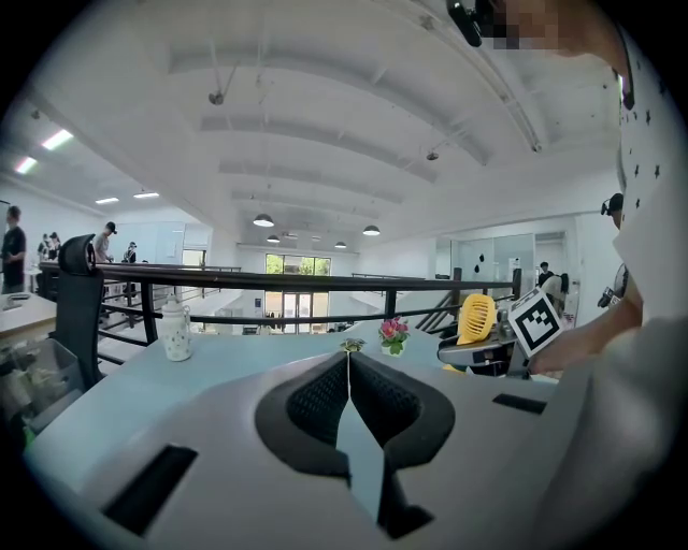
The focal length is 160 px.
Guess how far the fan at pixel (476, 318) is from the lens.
0.21 m
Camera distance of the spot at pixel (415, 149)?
2.83 m
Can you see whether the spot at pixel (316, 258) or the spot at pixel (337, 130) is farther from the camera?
The spot at pixel (316, 258)
